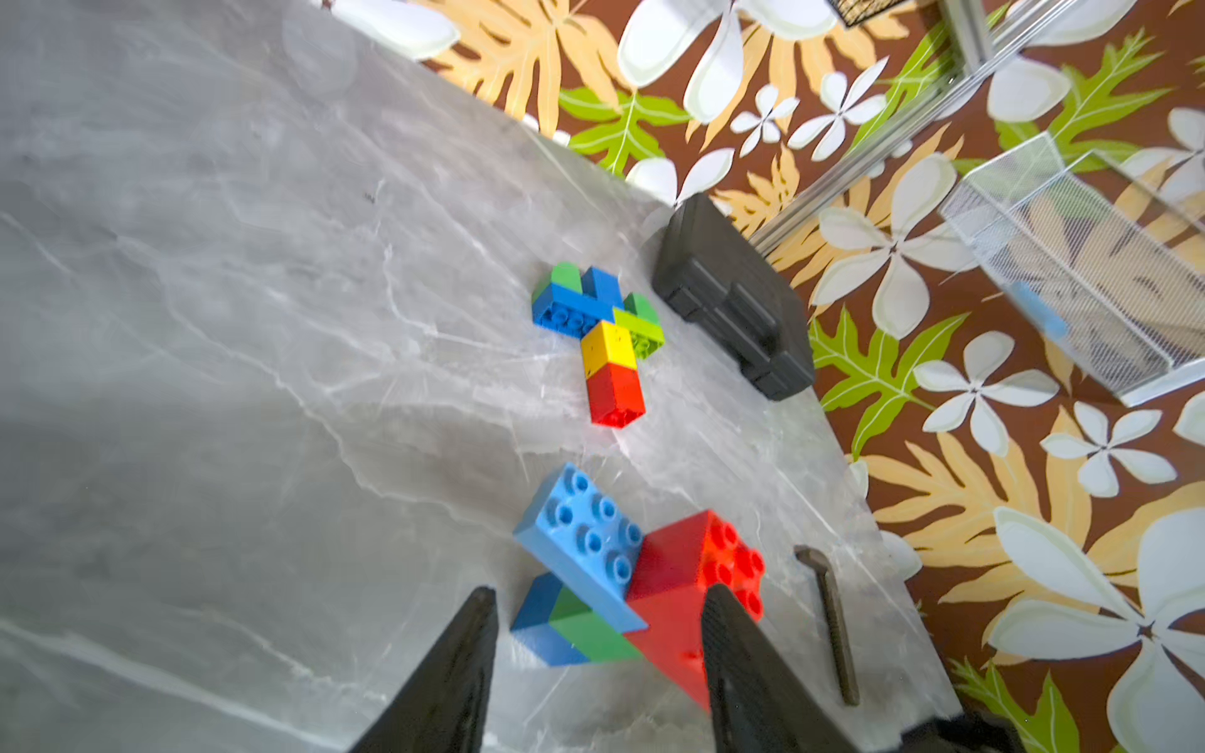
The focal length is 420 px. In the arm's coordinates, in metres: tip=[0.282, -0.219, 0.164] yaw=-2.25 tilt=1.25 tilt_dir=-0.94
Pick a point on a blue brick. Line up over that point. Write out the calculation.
Blue brick: pixel (575, 531)
Spot straight below the gripper: (387, 678)
Offset right in the image ~ 0.031 m
Offset up in the image ~ 0.040 m
Image right, in the arm's axes = (cos(yaw), sin(yaw)) = (cos(-2.25), sin(-2.25)) = (-0.628, -0.778)
Image up, in the arm's axes = (-sin(yaw), cos(yaw)) = (0.778, -0.628)
Move = offset right * image right + offset up * image up = 0.031 * (-0.628, -0.778) + 0.040 * (0.778, -0.628) = (0.012, -0.049) m
New position = tip + move = (0.282, -0.219) + (0.012, -0.049) = (0.294, -0.268) m
Distance to move = sqrt(0.012**2 + (-0.049)**2) = 0.050 m
Lined up before moving (within 0.02 m)? 0.050 >= 0.02, so no
